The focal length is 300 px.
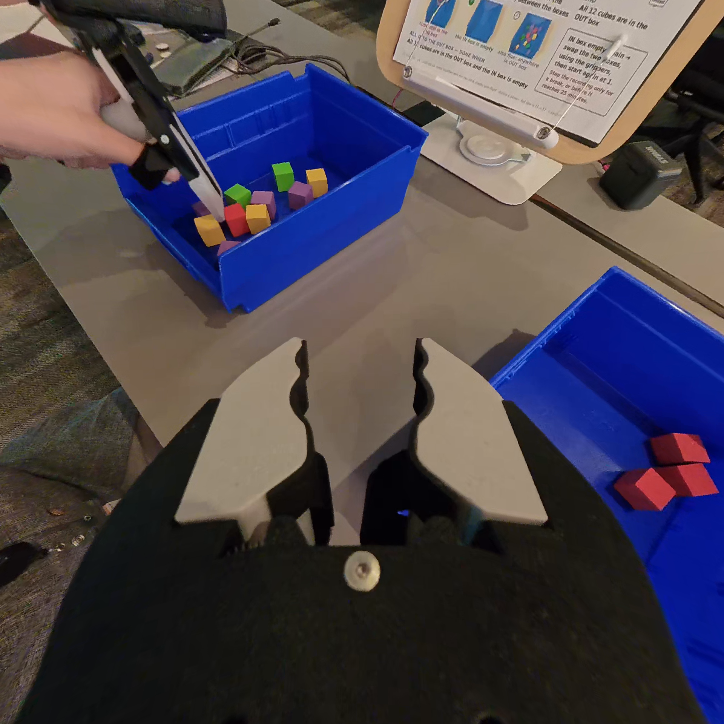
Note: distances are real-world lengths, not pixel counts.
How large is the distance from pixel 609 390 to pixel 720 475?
10.6cm

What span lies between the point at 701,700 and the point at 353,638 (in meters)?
0.278

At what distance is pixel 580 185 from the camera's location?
48.4cm

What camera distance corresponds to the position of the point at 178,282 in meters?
0.366

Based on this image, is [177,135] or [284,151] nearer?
[177,135]

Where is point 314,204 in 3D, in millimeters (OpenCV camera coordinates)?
(-45, -150, 290)

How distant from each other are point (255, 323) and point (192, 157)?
0.164 metres

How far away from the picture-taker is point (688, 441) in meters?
0.280

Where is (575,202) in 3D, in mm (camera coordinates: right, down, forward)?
(328, -244, 466)

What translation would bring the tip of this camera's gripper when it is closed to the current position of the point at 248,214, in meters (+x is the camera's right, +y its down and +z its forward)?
(-0.141, -0.175, 0.233)

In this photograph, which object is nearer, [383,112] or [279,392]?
[279,392]

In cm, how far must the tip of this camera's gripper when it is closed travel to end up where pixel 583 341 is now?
29.9

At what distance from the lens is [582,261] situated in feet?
1.353

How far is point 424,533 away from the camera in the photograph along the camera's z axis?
0.193 feet

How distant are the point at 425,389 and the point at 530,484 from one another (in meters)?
0.039

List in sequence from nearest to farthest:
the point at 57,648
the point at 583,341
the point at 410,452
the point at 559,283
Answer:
the point at 57,648 → the point at 410,452 → the point at 583,341 → the point at 559,283

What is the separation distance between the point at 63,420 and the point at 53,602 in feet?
0.869

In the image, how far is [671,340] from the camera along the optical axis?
0.877ft

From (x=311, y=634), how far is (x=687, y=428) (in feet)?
1.350

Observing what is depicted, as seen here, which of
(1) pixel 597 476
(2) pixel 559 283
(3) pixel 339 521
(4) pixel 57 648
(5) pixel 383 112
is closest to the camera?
(4) pixel 57 648

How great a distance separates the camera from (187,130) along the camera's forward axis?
0.356 m

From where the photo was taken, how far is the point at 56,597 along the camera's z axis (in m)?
0.248

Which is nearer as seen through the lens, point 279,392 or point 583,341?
point 279,392

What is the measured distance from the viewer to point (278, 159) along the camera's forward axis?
453mm

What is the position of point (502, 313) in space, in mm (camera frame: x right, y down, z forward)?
(171, -59, 369)

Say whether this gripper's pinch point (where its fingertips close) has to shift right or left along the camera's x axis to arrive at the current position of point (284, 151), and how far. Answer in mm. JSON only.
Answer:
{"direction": "left", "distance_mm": 115}

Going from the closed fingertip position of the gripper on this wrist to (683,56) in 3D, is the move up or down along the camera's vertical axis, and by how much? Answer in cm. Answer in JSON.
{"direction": "up", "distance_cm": 28.0}
